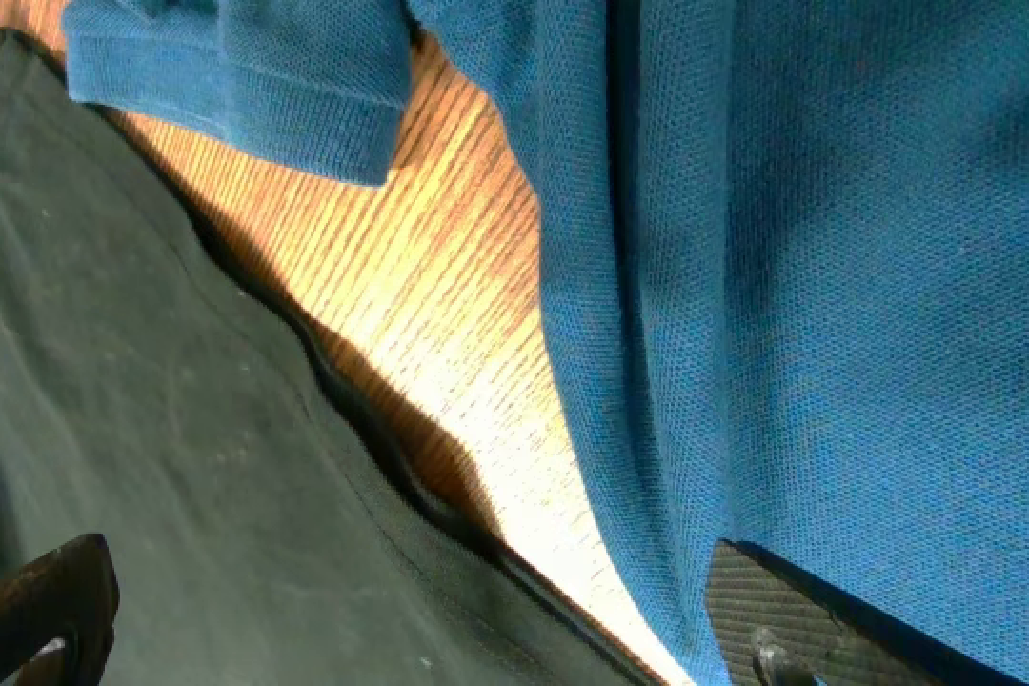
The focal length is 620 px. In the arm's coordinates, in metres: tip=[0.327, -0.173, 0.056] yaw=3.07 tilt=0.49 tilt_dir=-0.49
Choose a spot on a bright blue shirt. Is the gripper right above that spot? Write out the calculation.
Bright blue shirt: at (774, 229)
Going straight down, the gripper lands at: (547, 422)
Offset right in the image: about 0.045 m
Offset up in the image: about 0.049 m
Image right, in the arm's axes = (cos(yaw), sin(yaw)) = (cos(3.07), sin(3.07)) = (-0.997, 0.072)
Image up, in the arm's axes = (-sin(yaw), cos(yaw)) = (-0.072, -0.997)
Move = offset right * image right + offset up * image up = 0.045 * (-0.997, 0.072) + 0.049 * (-0.072, -0.997) = (-0.048, -0.046) m
Goal = tip + move = (0.327, -0.173) + (-0.048, -0.046) = (0.279, -0.219) m
Distance to move = sqrt((-0.048)^2 + (-0.046)^2) = 0.066 m
Lined up (within 0.02 m)? 0.066 >= 0.02, so no
